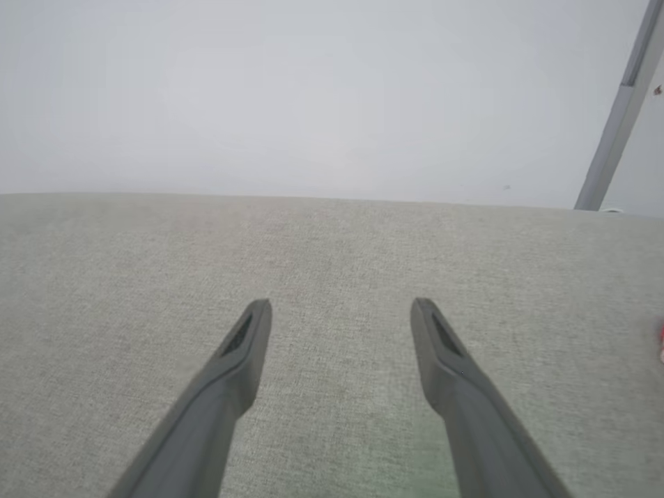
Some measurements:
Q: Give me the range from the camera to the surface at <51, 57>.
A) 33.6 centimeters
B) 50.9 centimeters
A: B) 50.9 centimeters
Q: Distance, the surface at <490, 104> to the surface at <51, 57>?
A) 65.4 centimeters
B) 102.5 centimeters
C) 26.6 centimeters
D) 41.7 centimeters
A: A) 65.4 centimeters
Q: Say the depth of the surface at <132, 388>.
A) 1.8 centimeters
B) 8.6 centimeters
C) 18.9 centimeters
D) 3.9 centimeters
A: C) 18.9 centimeters
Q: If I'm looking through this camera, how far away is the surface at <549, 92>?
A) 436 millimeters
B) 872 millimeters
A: A) 436 millimeters
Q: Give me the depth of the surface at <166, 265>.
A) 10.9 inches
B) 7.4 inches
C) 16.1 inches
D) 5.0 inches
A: A) 10.9 inches
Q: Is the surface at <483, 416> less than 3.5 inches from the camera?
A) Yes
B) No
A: A) Yes
